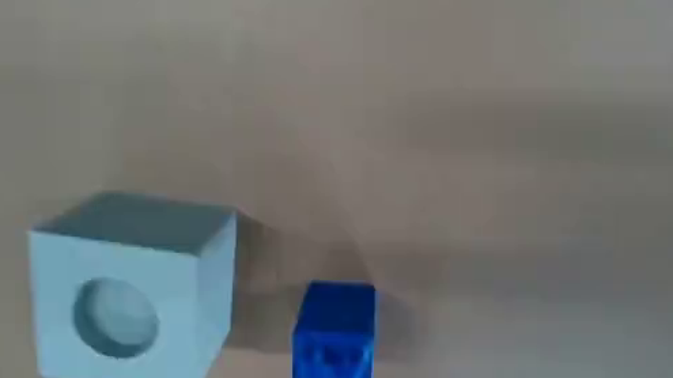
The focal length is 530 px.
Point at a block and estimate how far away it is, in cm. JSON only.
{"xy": [131, 269], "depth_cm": 27.6}
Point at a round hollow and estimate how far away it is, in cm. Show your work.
Pixel: (116, 317)
Edge pixels: (74, 318), (158, 318)
Apparent span = 158 - 74 = 84 px
Actual span ≈ 4.8 cm
Depth = focal length * actual span / apparent span = 530 * 4.8 / 84 = 30.3 cm
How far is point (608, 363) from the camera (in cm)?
35.6
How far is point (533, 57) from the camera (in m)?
0.30
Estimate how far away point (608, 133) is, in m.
0.31
